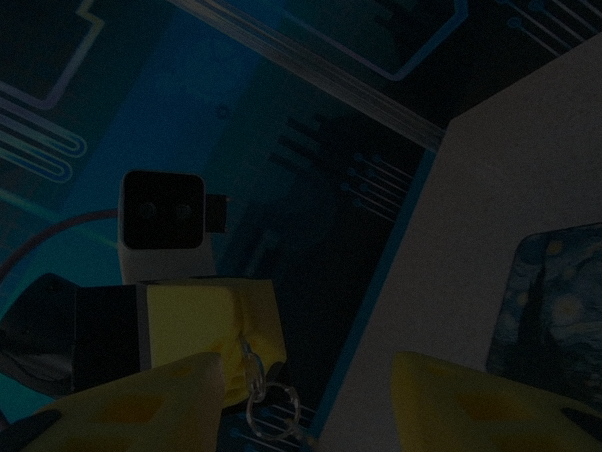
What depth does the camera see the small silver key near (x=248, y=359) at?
12.6 cm.
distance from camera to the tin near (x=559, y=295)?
27.1 cm.
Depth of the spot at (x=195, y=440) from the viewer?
7.3 cm.
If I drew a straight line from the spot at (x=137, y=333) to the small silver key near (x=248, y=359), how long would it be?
7.8 cm.
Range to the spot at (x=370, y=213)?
81.9 cm.
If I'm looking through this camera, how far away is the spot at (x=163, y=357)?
12.6 cm.
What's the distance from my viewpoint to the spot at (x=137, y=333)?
17.6 cm.
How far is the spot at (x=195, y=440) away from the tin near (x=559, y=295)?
28.8 cm.
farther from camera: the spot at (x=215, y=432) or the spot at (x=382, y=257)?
The spot at (x=382, y=257).
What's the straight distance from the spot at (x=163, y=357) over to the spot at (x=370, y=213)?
72.4 cm.
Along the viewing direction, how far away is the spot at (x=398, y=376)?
8.6 cm.
